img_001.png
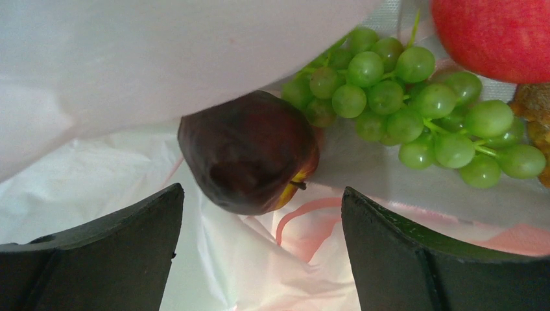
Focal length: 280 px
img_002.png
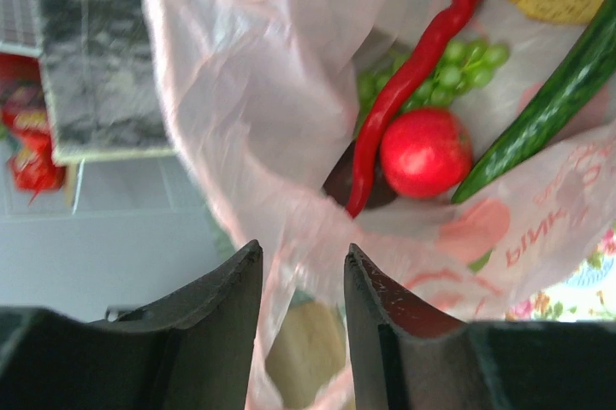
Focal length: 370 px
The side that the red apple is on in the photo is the right.
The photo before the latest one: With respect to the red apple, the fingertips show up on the left side of the frame.
